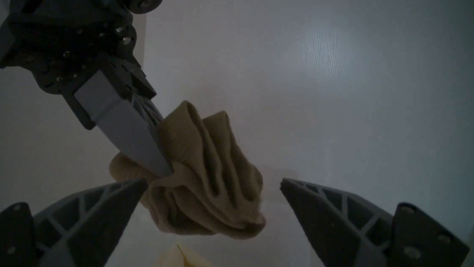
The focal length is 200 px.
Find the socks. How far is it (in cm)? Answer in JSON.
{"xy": [207, 179], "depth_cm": 10.7}
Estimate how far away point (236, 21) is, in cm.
50.8
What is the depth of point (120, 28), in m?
0.12
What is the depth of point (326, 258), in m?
0.07
